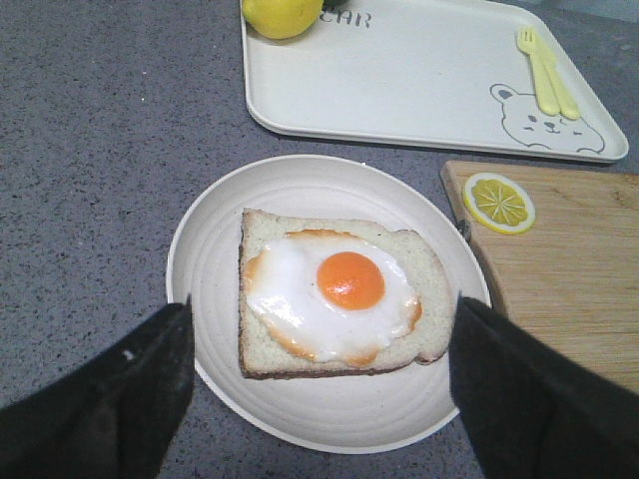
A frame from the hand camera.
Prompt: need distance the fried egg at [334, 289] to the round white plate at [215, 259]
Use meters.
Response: About 0.079 m.

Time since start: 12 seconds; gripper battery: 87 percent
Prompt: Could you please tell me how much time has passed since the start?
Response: 12 seconds

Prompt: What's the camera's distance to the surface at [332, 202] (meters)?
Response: It's roughly 0.361 m from the lens.

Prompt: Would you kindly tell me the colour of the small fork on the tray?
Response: The small fork is pale yellow.

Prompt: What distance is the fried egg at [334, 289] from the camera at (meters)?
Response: I'd estimate 0.289 m.

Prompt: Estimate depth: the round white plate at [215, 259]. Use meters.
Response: 0.308 m.

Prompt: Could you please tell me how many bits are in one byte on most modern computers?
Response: Eight bits

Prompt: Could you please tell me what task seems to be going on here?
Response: It looks like a gripper is handling or arranging food items, perhaps to set out a simple meal.

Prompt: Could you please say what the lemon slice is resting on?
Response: The lemon slice is resting on a wooden board.

